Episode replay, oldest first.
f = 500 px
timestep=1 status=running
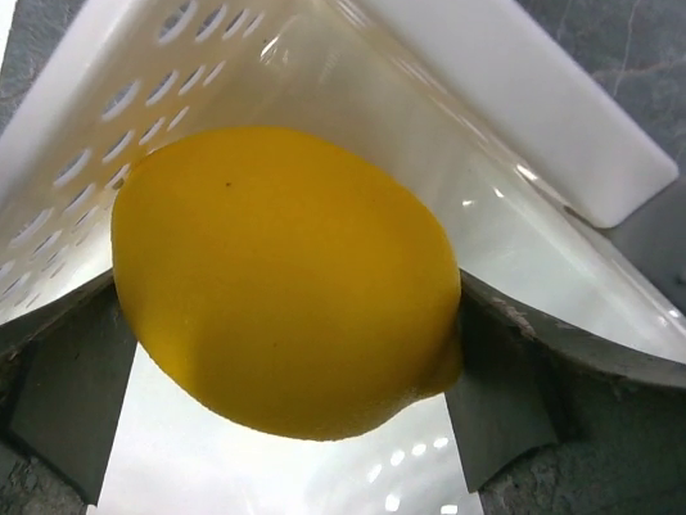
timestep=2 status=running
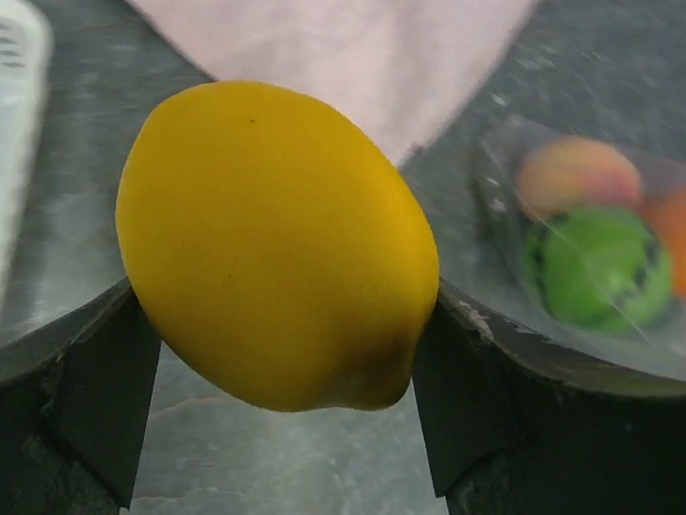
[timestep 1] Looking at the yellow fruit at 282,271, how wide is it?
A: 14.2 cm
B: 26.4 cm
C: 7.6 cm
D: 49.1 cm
C: 7.6 cm
